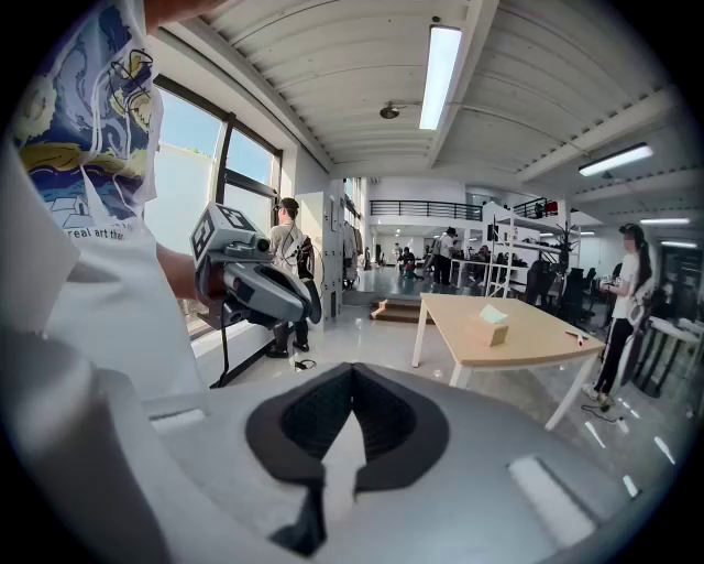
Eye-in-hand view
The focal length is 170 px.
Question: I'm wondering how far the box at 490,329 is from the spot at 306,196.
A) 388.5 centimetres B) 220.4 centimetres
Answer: B

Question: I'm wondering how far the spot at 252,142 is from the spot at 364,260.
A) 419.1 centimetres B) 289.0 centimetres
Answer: A

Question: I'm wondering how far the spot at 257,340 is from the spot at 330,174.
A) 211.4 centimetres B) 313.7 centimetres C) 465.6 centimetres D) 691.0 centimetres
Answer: B

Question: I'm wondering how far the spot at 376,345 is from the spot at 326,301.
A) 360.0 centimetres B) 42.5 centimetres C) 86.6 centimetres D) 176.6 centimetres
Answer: C

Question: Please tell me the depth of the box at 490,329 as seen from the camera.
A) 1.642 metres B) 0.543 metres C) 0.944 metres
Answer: B

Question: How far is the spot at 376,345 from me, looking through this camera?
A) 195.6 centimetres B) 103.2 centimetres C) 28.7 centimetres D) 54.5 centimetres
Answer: A

